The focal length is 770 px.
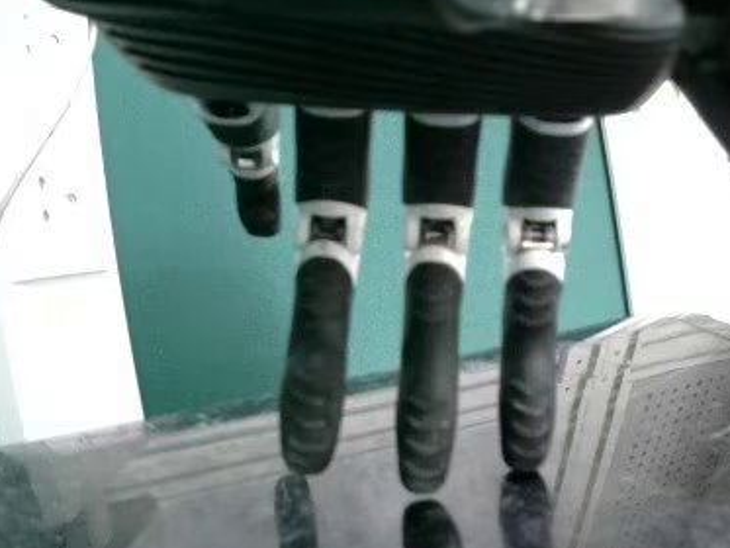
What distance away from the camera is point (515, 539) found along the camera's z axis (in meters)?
0.141

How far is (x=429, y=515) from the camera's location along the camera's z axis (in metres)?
0.154

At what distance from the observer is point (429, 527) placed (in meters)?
0.149

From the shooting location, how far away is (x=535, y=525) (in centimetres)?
14.5

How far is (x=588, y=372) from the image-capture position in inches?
8.99

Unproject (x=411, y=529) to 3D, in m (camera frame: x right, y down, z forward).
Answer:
(0.009, 0.052, 0.149)

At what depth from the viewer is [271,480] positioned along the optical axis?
0.175m

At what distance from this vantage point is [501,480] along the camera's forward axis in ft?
0.541

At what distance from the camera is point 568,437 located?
18.5 cm

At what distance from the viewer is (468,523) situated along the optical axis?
14.9 centimetres
